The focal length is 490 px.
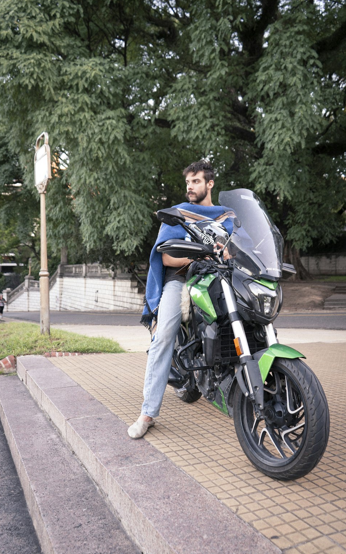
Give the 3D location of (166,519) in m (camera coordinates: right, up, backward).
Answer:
(-0.03, -1.00, -2.03)

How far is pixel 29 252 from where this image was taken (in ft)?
172

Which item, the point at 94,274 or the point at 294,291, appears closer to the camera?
the point at 294,291

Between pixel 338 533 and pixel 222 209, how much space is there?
6.84 feet

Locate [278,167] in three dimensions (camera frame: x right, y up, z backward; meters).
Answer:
(2.73, 2.84, -12.77)

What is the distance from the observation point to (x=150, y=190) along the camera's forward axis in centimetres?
1628

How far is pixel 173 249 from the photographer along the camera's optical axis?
2.91 m

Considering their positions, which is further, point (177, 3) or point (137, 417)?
point (177, 3)

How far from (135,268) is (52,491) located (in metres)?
21.7

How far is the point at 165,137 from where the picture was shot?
1615cm

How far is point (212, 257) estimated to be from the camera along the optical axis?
2941 millimetres

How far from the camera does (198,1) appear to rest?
1361 cm

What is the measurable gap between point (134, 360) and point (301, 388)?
13.2 feet

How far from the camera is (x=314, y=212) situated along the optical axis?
53.7 feet

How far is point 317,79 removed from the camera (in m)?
12.7

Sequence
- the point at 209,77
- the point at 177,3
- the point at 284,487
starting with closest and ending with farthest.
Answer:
1. the point at 284,487
2. the point at 209,77
3. the point at 177,3

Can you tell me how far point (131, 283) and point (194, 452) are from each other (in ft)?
68.8

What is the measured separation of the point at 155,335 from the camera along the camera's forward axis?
11.0ft

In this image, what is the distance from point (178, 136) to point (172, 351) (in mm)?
10850

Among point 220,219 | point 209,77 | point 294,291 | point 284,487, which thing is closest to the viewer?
point 284,487

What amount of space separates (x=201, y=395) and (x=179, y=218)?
2.04 meters

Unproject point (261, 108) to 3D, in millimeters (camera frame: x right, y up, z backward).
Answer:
(2411, 4569, -13418)

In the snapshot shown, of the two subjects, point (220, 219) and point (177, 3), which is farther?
point (177, 3)
